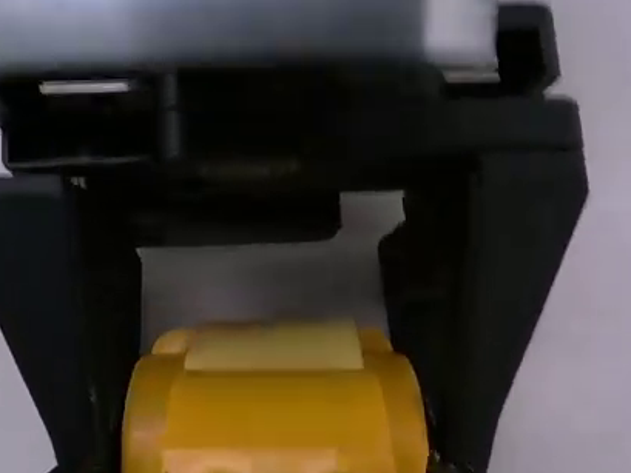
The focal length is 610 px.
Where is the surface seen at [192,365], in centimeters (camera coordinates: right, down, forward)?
(-2.2, 2.3, 10.6)

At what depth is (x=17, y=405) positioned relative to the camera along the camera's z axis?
142 mm

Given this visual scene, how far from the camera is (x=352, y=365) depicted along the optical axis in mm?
107

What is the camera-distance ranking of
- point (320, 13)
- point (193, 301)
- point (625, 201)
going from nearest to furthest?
point (320, 13)
point (193, 301)
point (625, 201)

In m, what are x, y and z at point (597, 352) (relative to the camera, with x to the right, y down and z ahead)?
(0.071, 0.030, 0.159)

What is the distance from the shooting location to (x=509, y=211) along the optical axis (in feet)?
0.324

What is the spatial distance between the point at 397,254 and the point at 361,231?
0.041 meters

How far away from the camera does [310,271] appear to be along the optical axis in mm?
168

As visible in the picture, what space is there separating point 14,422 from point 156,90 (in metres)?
0.095

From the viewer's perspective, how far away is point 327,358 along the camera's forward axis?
0.354ft

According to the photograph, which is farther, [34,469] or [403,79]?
[34,469]

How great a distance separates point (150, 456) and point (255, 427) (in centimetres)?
1.9

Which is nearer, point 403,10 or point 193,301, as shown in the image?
point 403,10

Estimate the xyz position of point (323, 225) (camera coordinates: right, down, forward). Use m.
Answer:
(0.001, -0.002, 0.141)

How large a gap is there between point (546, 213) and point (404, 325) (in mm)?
42

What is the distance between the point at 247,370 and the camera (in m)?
0.104

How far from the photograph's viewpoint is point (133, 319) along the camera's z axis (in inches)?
4.82

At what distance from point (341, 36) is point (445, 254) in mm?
66

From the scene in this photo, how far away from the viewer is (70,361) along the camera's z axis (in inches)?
3.71

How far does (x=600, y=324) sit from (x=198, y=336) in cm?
10.9

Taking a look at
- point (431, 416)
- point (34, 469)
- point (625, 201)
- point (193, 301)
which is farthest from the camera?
point (625, 201)

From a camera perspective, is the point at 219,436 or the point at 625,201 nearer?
the point at 219,436

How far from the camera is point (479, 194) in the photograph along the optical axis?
9.8cm
